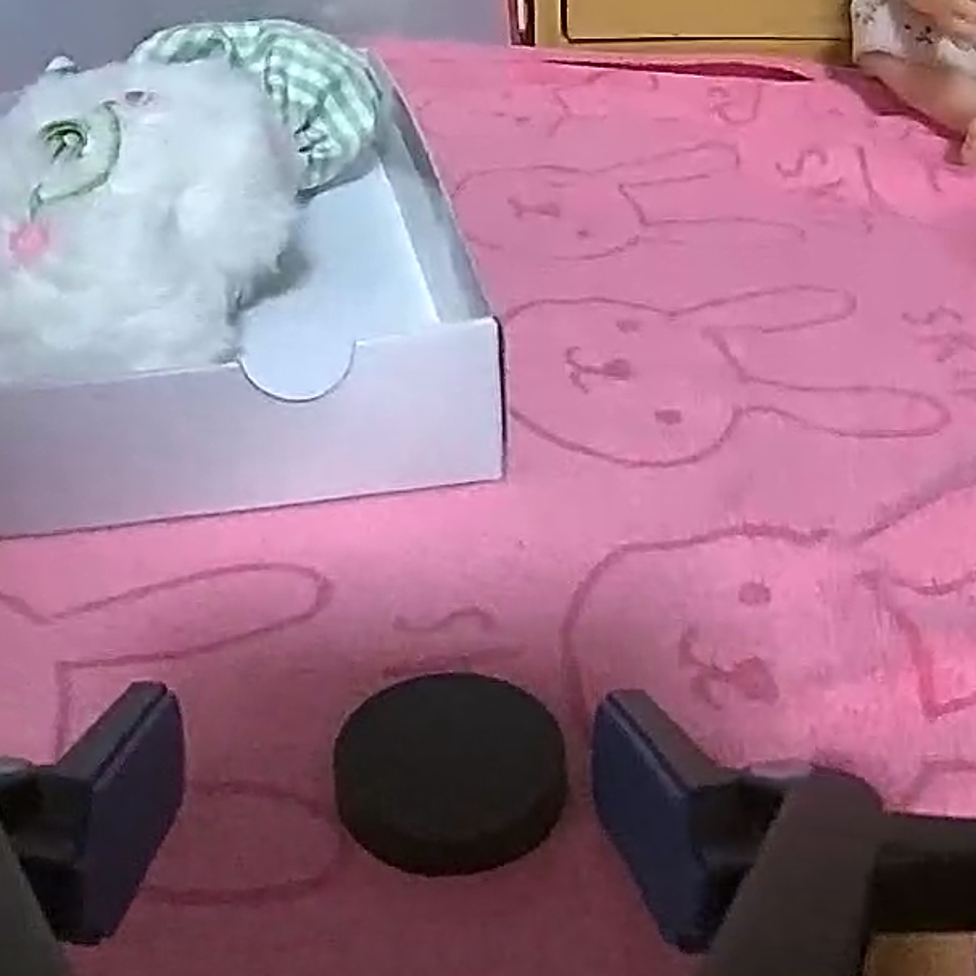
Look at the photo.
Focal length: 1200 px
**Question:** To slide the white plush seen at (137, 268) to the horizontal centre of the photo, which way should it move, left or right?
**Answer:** Right.

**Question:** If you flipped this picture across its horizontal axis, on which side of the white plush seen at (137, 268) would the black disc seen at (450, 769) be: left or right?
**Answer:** Right.

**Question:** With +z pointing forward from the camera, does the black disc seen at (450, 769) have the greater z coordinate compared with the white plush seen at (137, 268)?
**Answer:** No.

